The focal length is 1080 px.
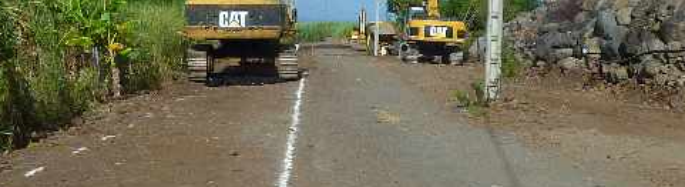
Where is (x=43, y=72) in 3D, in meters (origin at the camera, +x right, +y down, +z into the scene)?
(-4.14, -0.30, 15.37)

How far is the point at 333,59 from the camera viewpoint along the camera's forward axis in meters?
38.2

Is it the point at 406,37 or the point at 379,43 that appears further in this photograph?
the point at 379,43

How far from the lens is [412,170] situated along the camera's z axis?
36.6 feet

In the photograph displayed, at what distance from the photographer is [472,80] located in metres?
26.2

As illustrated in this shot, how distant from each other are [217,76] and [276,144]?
1322 centimetres

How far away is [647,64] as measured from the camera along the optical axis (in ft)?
70.9

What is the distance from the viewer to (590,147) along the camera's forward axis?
13.2 metres

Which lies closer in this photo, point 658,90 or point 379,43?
point 658,90

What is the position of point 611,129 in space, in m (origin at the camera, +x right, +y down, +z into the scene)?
(3.83, 0.51, 15.20)

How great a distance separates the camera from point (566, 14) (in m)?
32.2

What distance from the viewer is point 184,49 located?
26994 millimetres

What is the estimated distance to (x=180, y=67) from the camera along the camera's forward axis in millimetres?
26778

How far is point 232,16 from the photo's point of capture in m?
23.3

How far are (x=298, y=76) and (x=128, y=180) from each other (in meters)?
14.8

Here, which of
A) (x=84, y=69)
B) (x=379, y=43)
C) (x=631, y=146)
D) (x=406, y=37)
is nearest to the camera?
(x=631, y=146)

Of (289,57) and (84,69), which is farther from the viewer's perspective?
(289,57)

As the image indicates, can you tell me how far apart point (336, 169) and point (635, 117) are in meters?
7.53

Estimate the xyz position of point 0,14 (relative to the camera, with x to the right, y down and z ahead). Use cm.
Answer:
(-423, -97, 1377)

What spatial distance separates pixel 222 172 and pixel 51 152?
9.09ft

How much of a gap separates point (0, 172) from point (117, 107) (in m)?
6.98

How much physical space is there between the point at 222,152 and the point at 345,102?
652 centimetres

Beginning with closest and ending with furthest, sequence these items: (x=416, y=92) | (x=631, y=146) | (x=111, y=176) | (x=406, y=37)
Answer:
(x=111, y=176) → (x=631, y=146) → (x=416, y=92) → (x=406, y=37)
